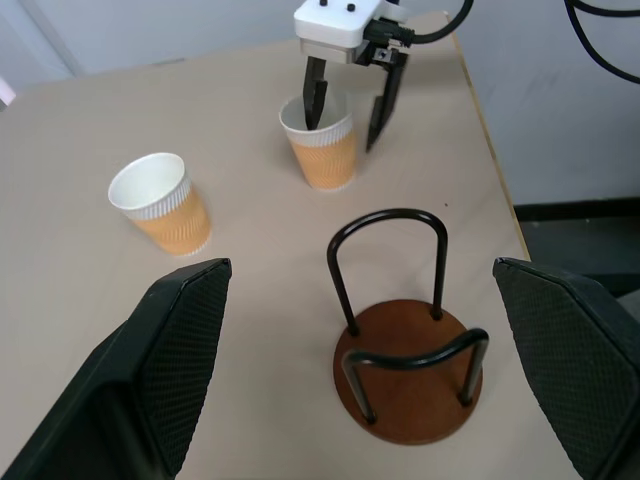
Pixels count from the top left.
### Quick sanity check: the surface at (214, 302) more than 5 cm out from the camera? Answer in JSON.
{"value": true}

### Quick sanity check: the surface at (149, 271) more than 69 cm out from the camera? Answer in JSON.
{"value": false}

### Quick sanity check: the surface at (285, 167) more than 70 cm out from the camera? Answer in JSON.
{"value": false}

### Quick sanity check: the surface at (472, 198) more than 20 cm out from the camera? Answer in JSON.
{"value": true}

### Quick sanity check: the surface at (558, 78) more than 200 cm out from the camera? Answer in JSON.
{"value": false}

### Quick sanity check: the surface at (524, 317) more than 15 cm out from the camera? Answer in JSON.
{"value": false}

